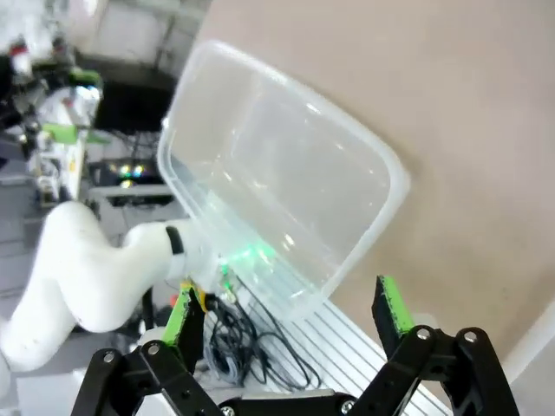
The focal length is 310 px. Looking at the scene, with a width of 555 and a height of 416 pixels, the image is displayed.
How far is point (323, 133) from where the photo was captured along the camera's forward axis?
1.250 ft

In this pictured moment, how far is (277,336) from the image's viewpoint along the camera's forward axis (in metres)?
0.640

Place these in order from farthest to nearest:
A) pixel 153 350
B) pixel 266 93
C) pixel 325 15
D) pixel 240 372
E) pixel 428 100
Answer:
pixel 240 372 → pixel 266 93 → pixel 325 15 → pixel 428 100 → pixel 153 350

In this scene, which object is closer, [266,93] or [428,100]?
[428,100]

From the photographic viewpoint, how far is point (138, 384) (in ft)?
0.294

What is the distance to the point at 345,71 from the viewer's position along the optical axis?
0.353 metres

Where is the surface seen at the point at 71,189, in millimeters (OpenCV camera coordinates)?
(-1105, -135, 1430)

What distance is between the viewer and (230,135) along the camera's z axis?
49.0 cm

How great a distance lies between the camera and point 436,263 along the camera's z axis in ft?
0.993

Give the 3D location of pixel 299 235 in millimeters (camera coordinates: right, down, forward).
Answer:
(28, 27, 416)

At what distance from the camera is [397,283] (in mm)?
333

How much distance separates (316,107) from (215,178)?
0.223 metres

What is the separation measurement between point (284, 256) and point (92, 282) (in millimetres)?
292

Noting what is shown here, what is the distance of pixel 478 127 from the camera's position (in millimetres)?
262

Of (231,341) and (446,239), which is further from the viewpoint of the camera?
(231,341)

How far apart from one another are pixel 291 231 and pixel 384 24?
29.3 cm

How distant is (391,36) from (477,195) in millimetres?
202

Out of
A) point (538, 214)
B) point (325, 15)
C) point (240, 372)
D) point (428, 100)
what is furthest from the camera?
point (240, 372)

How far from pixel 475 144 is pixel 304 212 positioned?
227mm

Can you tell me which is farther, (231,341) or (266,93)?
(231,341)

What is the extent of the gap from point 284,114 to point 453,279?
0.976 feet

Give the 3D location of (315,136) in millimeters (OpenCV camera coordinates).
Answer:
(47, -99, 389)

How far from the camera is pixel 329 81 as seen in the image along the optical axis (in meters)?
0.368
